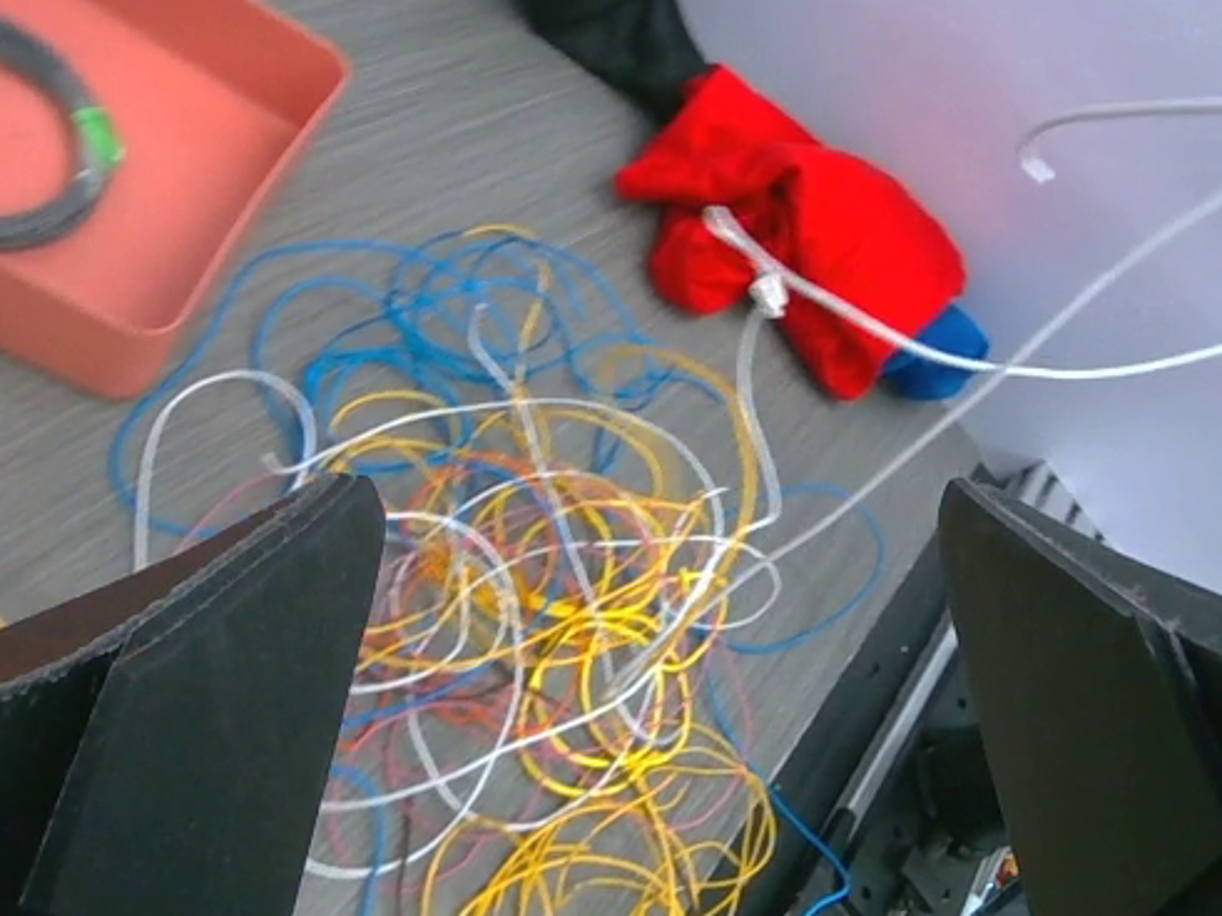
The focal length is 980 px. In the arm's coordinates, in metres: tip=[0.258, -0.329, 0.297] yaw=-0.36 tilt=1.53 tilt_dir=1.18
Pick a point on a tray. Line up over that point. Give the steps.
Tray: at (215, 90)
Spot straight below the gripper: (214, 837)
Gap right in the picture ≈ -0.090 m
Gap up in the picture ≈ 0.321 m
Picture right, in the arm's axes = (cos(yaw), sin(yaw)) = (cos(-0.36), sin(-0.36)) = (0.936, -0.352)
Picture up, in the arm's axes = (-sin(yaw), cos(yaw)) = (0.352, 0.936)
Move = gap right × picture right + gap up × picture up = -0.090 × (0.936, -0.352) + 0.321 × (0.352, 0.936) = (0.029, 0.332) m
New position = tip + move = (0.258, -0.329) + (0.029, 0.332) = (0.287, 0.003) m
Distance to move = √(0.029² + 0.332²) = 0.333 m
Lined up before moving (within 0.02 m)? 0.333 ≥ 0.02, so no
